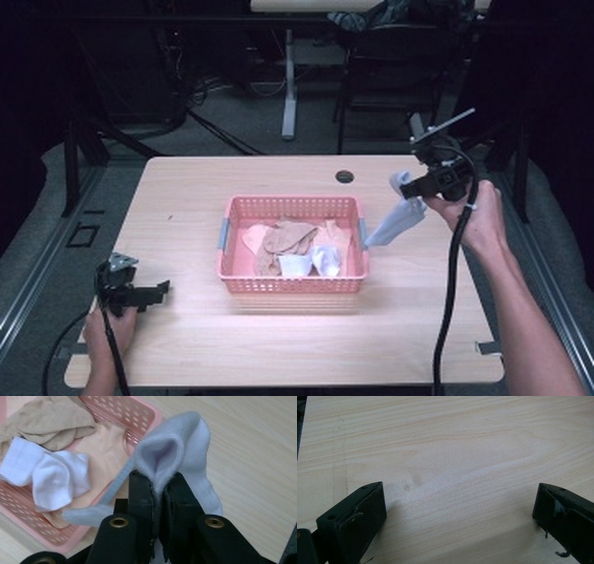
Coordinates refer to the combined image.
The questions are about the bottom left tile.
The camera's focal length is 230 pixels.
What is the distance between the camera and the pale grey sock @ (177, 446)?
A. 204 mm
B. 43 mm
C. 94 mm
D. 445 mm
C
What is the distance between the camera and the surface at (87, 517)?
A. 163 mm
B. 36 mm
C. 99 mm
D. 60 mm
A
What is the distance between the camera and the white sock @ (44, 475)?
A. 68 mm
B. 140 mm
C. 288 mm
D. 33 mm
C
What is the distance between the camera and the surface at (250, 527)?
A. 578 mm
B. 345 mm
B
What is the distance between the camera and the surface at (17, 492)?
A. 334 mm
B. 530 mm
A
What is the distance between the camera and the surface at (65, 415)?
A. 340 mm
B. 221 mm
A
